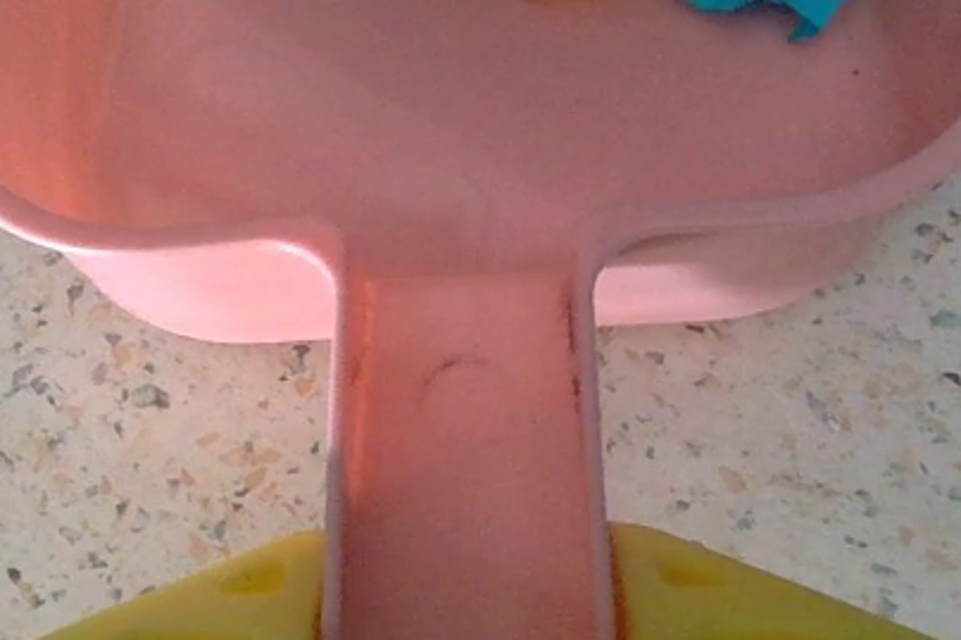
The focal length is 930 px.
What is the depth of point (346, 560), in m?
0.083
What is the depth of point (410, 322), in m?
0.099
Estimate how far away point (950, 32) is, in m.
0.121
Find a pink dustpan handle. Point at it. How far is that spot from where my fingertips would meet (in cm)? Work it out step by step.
Where the fingertips would meet: pixel (471, 588), depth ≈ 9.3 cm
Pink dustpan handle: pixel (467, 600), depth ≈ 8.2 cm
Forward = object depth − fingertip depth = 8.2 − 9.3 = -1.1 cm
Right of the fingertips ≈ -0.1 cm
Down from the fingertips ≈ -0.3 cm
Straight-line distance = √(forward² + right² + down²) = √((-1.1)² + (-0.1)² + (-0.3)²) = 1.1 cm
